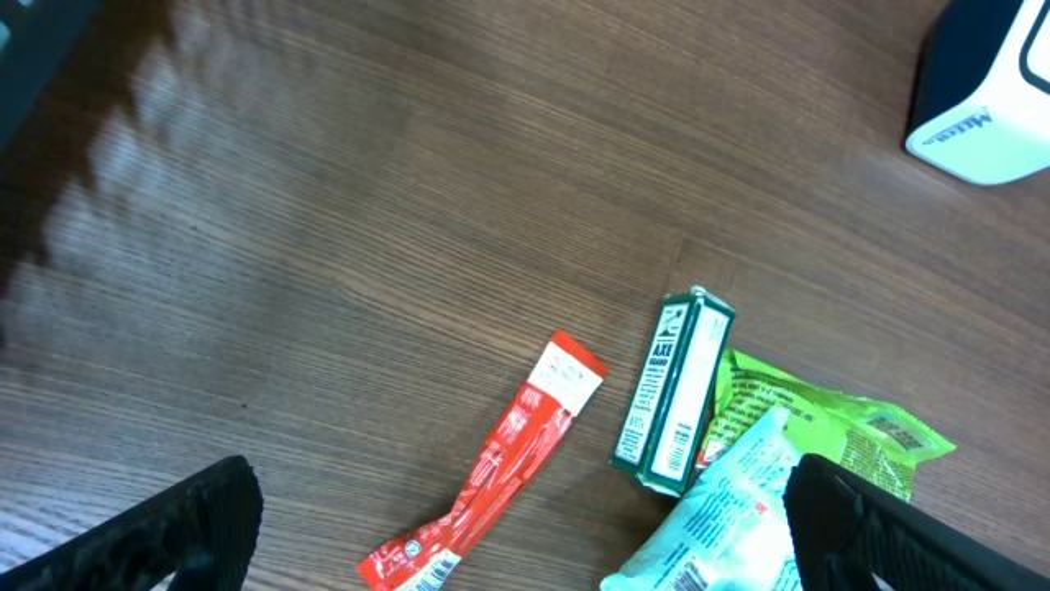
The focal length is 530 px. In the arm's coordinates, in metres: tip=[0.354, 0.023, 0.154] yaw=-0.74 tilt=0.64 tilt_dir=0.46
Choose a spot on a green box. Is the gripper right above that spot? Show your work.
Green box: at (673, 403)
Going straight down, the gripper lands at: (432, 412)
Gap right in the picture ~ 0.109 m
Gap up in the picture ~ 0.006 m
Picture right, in the arm's axes = (cos(yaw), sin(yaw)) = (cos(-0.74), sin(-0.74)) = (0.738, -0.674)
Picture up, in the arm's axes = (-sin(yaw), cos(yaw)) = (0.674, 0.738)
Move = gap right * picture right + gap up * picture up = 0.109 * (0.738, -0.674) + 0.006 * (0.674, 0.738) = (0.084, -0.069) m
Goal = tip + move = (0.354, 0.023) + (0.084, -0.069) = (0.438, -0.046) m
Distance to move = sqrt(0.084**2 + (-0.069)**2) = 0.109 m
Lined up (within 0.02 m)? 0.109 >= 0.02, so no
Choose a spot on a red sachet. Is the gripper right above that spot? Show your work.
Red sachet: at (410, 565)
Going straight down, the gripper lands at: (432, 412)
Gap right in the picture ~ -0.009 m
Gap up in the picture ~ -0.066 m
Picture right, in the arm's axes = (cos(yaw), sin(yaw)) = (cos(-0.74), sin(-0.74)) = (0.738, -0.674)
Picture up, in the arm's axes = (-sin(yaw), cos(yaw)) = (0.674, 0.738)
Move = gap right * picture right + gap up * picture up = -0.009 * (0.738, -0.674) + (-0.066) * (0.674, 0.738) = (-0.051, -0.043) m
Goal = tip + move = (0.354, 0.023) + (-0.051, -0.043) = (0.303, -0.020) m
Distance to move = sqrt((-0.051)**2 + (-0.043)**2) = 0.067 m
Lined up (within 0.02 m)? 0.067 >= 0.02, so no
